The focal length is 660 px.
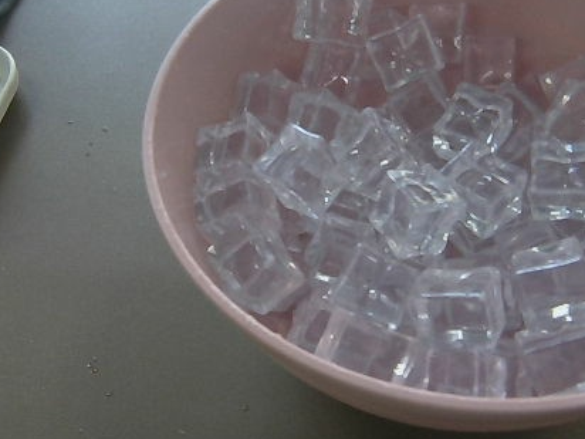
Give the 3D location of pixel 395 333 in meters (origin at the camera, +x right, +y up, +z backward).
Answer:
(0.030, -0.033, -0.192)

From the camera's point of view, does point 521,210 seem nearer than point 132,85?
Yes

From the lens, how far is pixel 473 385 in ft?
0.61

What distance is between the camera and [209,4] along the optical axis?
0.24m

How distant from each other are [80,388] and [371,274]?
136 millimetres

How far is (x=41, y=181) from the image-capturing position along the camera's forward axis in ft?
1.09

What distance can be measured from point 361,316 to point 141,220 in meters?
0.15

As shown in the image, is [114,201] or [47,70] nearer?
[114,201]

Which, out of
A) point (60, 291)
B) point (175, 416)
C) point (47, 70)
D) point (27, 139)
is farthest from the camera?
point (47, 70)

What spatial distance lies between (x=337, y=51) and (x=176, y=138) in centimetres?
8.3

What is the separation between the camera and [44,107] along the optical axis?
363mm

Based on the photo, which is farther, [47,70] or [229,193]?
[47,70]

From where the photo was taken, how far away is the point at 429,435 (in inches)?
9.50

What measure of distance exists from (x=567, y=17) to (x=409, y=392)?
178 mm

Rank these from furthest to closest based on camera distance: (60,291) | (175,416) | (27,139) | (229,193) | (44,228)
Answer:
(27,139), (44,228), (60,291), (175,416), (229,193)

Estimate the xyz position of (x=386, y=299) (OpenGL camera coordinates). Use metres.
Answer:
(0.029, -0.024, -0.200)

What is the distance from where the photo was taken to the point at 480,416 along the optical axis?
0.16 metres

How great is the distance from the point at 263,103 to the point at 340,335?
0.327 ft

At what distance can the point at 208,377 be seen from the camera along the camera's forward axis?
263 millimetres

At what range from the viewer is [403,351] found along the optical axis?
0.19m

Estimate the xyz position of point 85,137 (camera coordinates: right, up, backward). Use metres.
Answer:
(-0.108, 0.043, -0.347)

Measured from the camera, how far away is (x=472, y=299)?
196mm

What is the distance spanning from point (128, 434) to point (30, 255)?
103 mm
